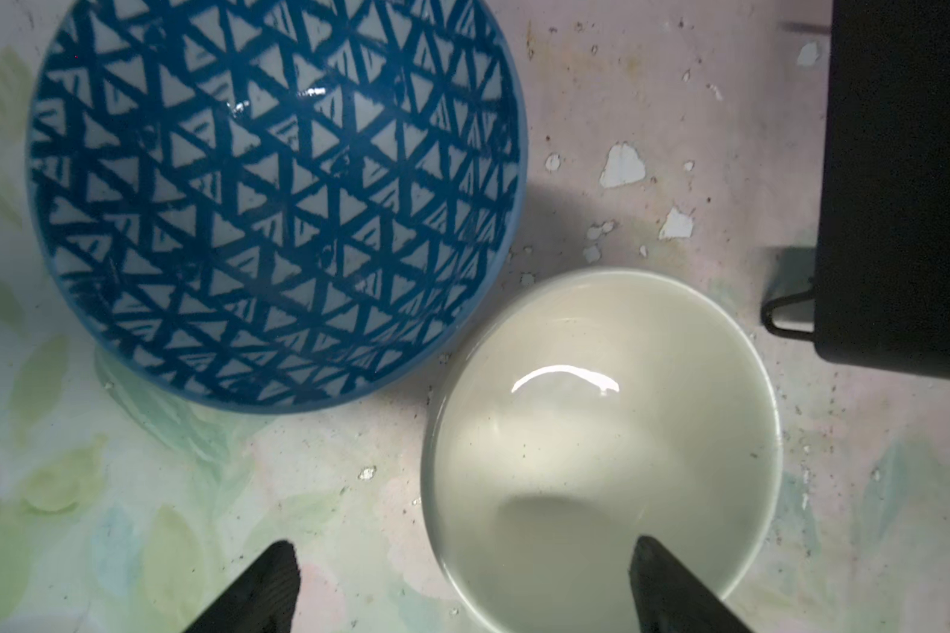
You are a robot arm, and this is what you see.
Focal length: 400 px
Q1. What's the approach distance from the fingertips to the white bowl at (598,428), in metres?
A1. 0.081

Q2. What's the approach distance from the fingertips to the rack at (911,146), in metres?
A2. 0.079

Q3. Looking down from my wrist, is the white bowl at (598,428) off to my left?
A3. No.

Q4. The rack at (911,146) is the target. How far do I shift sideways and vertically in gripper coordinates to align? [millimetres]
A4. right 146 / up 74

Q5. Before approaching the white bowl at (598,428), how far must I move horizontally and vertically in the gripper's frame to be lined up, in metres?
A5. right 0.062 / down 0.039

